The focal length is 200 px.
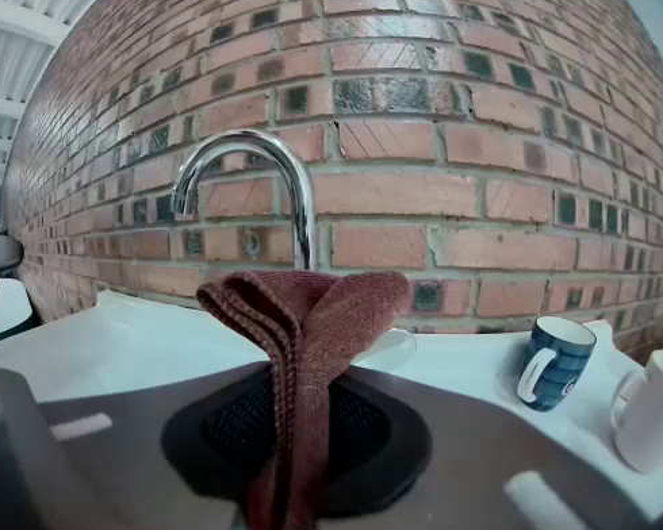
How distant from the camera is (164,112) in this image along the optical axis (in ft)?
0.75

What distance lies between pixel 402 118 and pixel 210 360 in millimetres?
375

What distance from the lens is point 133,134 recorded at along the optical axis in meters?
0.24

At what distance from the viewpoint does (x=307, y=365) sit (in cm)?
8.0

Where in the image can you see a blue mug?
(555, 361)

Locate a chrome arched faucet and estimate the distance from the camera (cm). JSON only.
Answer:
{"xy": [305, 206], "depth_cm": 16.3}

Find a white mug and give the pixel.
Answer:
(659, 407)

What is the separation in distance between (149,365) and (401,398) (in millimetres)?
302

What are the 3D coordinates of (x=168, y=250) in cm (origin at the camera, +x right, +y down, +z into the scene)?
(-26.6, -2.3, 27.3)

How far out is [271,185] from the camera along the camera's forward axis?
0.780 ft

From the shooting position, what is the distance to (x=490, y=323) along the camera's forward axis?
0.24 m

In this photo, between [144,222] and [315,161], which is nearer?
[315,161]

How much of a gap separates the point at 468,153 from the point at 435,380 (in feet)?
0.85

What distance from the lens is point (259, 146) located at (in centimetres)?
15.0

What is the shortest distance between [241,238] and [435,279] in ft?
0.83

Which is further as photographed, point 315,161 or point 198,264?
point 198,264

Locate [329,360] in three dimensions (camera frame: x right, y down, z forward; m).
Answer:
(0.000, 0.041, 0.084)

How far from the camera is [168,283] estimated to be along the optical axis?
0.28 meters

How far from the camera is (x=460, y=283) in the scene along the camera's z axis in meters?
0.23

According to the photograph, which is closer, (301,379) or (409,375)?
(301,379)

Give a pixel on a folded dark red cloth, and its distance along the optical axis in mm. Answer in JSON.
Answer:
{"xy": [301, 367], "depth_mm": 79}
